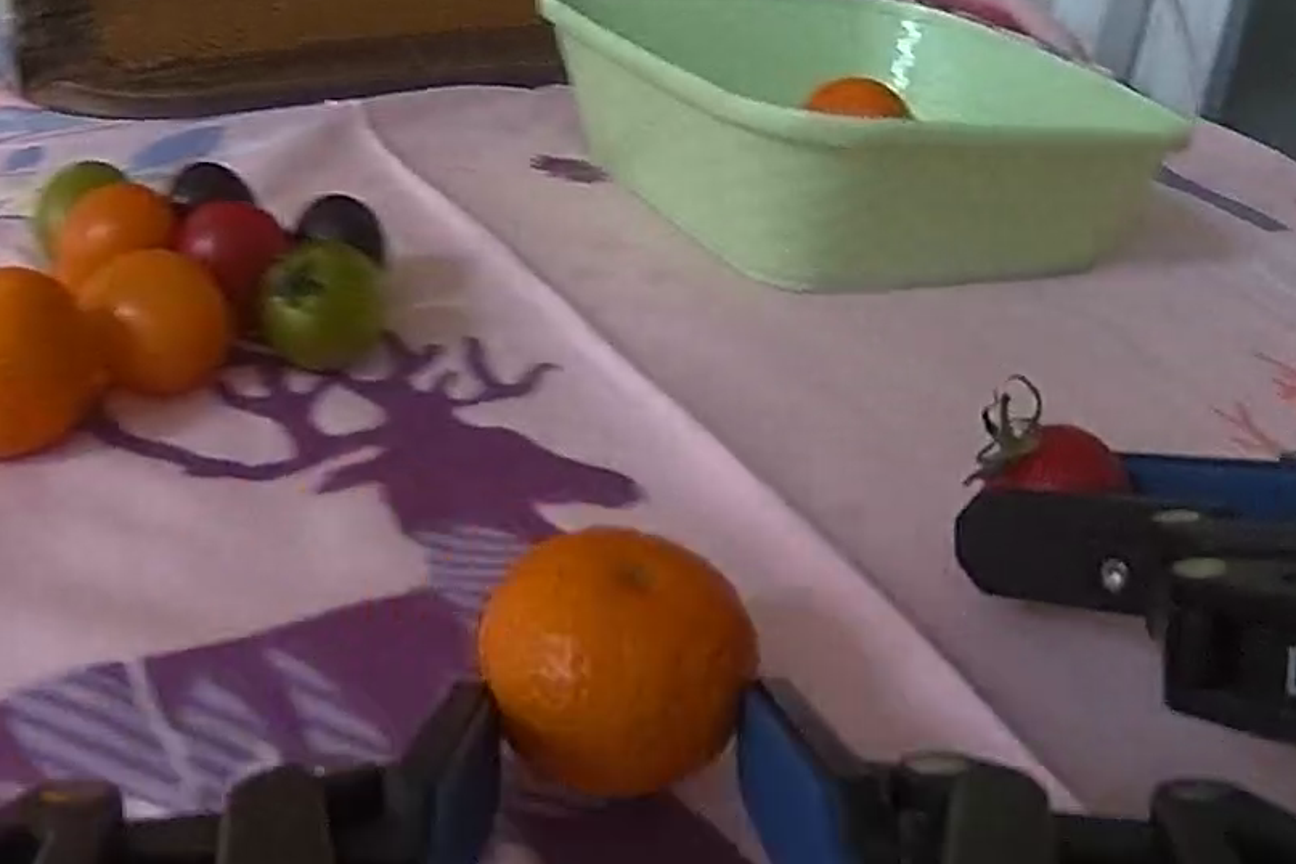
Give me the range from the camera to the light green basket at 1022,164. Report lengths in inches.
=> 12.2
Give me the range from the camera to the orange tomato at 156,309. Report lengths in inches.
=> 9.2
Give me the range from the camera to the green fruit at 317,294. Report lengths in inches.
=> 9.7
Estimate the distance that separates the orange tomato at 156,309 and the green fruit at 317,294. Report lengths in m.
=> 0.034
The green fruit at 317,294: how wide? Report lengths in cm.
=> 2.7
